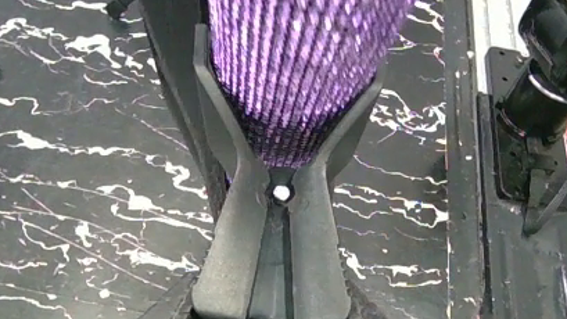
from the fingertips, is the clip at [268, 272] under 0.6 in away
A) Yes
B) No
B
